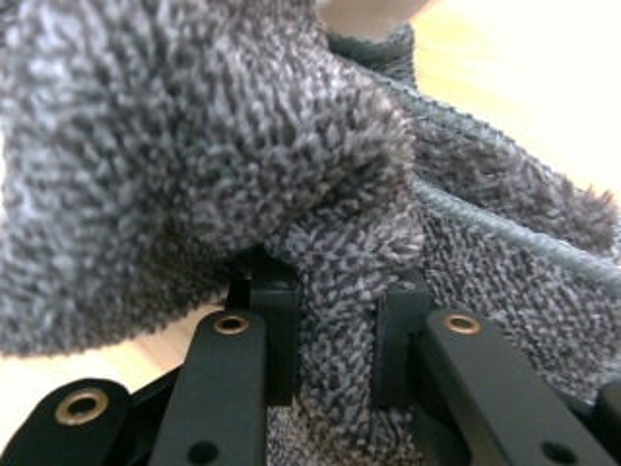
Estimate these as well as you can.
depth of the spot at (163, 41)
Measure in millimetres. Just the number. 53
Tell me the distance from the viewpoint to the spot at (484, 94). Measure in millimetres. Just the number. 191
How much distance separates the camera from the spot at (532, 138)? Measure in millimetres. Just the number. 180
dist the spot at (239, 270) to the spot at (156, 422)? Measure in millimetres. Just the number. 33
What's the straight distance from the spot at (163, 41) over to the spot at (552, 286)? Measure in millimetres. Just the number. 95
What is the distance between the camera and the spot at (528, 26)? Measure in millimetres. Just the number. 200
